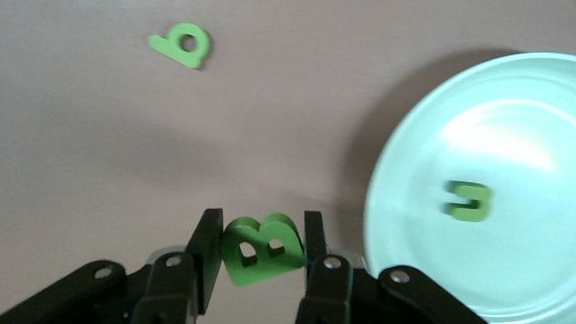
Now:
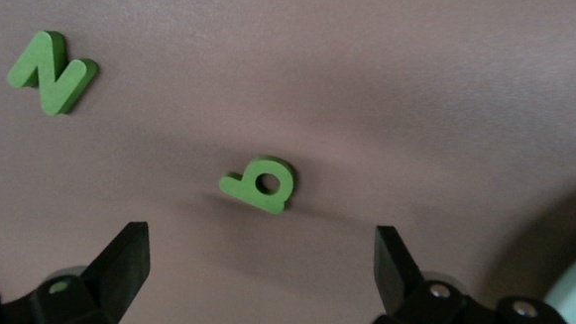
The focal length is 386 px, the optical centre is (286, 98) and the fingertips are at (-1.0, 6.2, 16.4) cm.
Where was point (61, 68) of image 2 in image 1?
out of view
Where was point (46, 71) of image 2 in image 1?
out of view
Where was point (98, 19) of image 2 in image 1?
out of view
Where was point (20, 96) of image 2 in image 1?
out of view
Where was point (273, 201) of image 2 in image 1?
[190, 57]
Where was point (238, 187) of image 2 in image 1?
[163, 42]
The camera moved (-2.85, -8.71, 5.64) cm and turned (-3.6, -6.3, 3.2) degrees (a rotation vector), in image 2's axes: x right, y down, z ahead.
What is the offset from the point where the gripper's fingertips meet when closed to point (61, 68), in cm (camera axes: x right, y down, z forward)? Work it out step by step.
In image 1: out of view, so can't triangulate
Depth by eye ≈ 18.1 cm
Right of the camera = (x − centre x) × depth ÷ focal length = (61 − 286) × 18.1 ÷ 386 = -10.6 cm
Down from the camera = (y − centre y) × depth ÷ focal length = (68 − 98) × 18.1 ÷ 386 = -1.4 cm
Offset = (right, down, depth) − fingertips = (-10.6, -1.4, 18.1) − (-1.0, 6.2, 16.4) = (-9.6, -7.6, 1.7) cm
Between the fingers? no
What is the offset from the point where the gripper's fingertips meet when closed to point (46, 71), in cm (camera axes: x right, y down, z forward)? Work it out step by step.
In image 1: out of view, so can't triangulate
Depth by eye ≈ 17.7 cm
Right of the camera ≈ -11.2 cm
Down from the camera ≈ -1.2 cm
Offset = (right, down, depth) − fingertips = (-11.2, -1.2, 17.7) − (-1.0, 6.2, 16.4) = (-10.2, -7.4, 1.3) cm
Between the fingers? no
